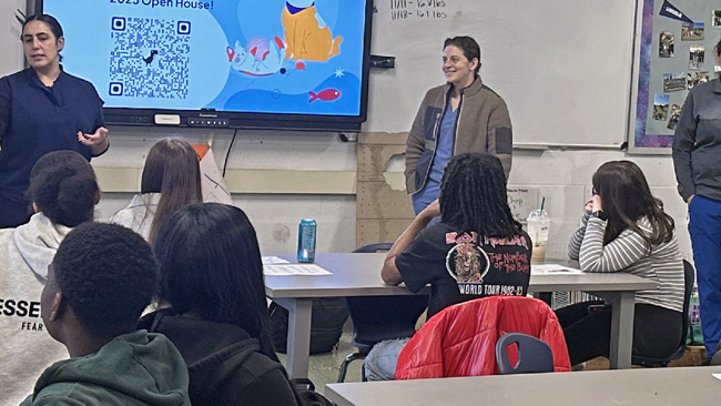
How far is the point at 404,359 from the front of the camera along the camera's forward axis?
9.25ft

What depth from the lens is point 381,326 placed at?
428cm

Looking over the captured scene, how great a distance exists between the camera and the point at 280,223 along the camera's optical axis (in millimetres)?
5900

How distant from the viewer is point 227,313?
1.88 metres

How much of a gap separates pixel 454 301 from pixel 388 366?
1.13 feet

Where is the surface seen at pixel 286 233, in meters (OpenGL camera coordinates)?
(-0.40, -0.17, -5.92)

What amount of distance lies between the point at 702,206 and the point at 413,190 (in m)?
1.50

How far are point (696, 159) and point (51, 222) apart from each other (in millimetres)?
3758

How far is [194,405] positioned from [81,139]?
2760mm

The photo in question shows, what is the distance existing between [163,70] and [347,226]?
134 centimetres

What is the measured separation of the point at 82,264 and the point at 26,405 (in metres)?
0.23

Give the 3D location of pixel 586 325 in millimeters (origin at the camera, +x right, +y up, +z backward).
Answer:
(858, -466, -4109)

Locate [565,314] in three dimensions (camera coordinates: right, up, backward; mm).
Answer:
(795, -433, -4199)

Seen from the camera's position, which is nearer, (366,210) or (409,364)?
(409,364)

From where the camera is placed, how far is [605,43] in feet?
20.8

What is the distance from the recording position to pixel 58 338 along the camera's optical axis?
164cm

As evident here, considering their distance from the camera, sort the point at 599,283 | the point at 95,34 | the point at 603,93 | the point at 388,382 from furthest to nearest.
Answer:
the point at 603,93 → the point at 95,34 → the point at 599,283 → the point at 388,382

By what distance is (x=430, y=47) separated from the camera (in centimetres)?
601

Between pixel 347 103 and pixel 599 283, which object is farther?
pixel 347 103

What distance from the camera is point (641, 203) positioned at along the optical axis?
13.6 ft

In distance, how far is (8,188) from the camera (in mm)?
4391

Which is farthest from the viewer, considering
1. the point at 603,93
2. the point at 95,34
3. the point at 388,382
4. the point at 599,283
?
the point at 603,93

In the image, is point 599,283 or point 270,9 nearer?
point 599,283
